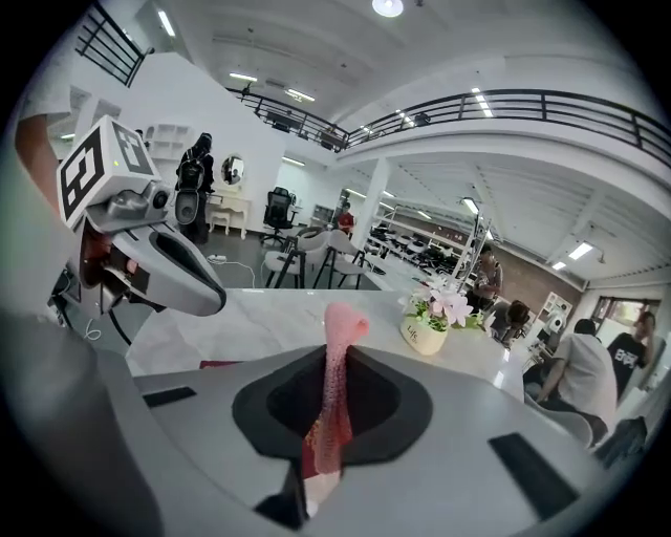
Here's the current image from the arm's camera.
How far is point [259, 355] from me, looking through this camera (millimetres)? ~240 mm
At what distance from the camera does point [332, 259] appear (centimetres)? ~167.6 cm
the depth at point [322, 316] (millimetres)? ~403 mm
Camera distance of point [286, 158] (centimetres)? ~406.5 cm
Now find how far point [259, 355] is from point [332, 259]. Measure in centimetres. ~145.7 cm
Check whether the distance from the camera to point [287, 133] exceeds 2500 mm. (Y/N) Y
